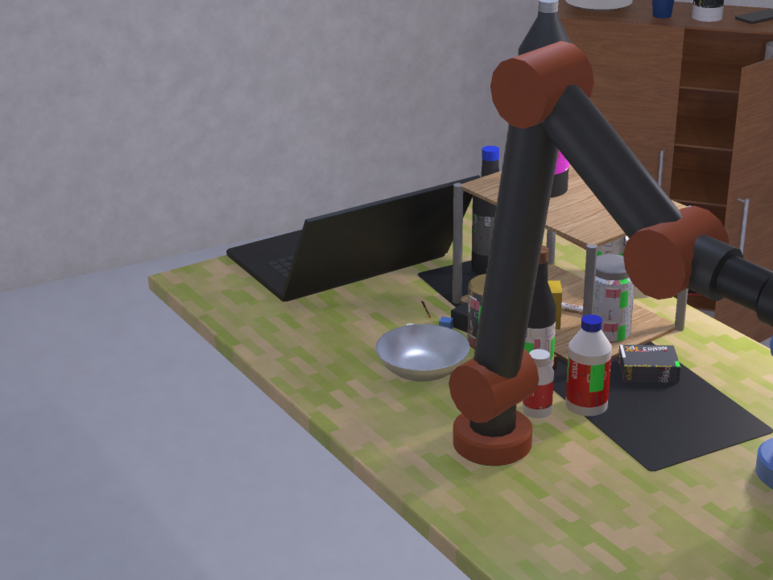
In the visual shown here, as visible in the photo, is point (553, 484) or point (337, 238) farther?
point (337, 238)

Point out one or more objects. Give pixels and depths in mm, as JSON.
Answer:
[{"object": "box", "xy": [649, 363], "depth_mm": 2056}]

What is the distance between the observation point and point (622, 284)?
2110mm

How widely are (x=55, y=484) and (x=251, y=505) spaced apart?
525 mm

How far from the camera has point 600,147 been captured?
157.6 cm

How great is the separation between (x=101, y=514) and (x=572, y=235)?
1.763 m

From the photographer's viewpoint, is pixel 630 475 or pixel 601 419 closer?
pixel 630 475

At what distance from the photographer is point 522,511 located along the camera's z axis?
1.776 m

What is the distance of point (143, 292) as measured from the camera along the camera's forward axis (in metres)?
4.415

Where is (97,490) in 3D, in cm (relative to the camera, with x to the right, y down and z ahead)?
(-73.8, 51.4, 342.6)

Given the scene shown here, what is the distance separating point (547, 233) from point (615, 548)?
815 millimetres

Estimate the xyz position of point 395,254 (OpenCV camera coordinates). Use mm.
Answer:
(16, -62, 2382)

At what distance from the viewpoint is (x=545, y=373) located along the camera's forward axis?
1951 mm

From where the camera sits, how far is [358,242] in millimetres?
2281

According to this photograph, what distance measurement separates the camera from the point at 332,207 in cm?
488.1

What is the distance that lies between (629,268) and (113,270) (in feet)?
10.587

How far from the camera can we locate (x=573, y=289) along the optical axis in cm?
233.2

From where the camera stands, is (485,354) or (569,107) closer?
(569,107)
